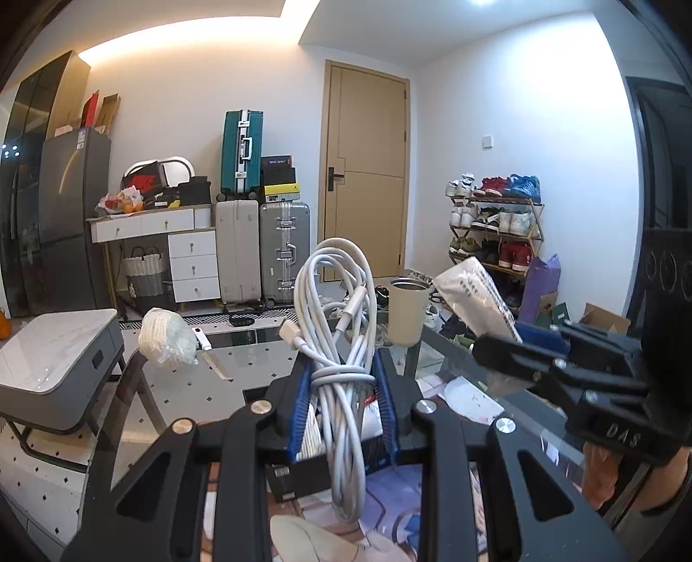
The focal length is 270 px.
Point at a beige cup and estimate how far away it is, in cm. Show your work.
Pixel: (407, 311)
Edge pixels: (388, 311), (426, 313)
Size in the image = √((426 − 388)² + (313 − 311)²) = 38 px
Real size ≈ 7.5 cm
Distance from the camera = focal length × real size ÷ size in the image = 270 × 7.5 ÷ 38 = 53.3 cm
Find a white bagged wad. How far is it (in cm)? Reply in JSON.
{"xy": [166, 334], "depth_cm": 37.3}
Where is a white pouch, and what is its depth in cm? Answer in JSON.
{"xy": [476, 293], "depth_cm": 13.0}
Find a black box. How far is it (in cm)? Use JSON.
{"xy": [299, 470], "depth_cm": 18.9}
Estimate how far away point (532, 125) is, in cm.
115.5
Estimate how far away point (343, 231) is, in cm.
237.3
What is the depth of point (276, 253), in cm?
171.8
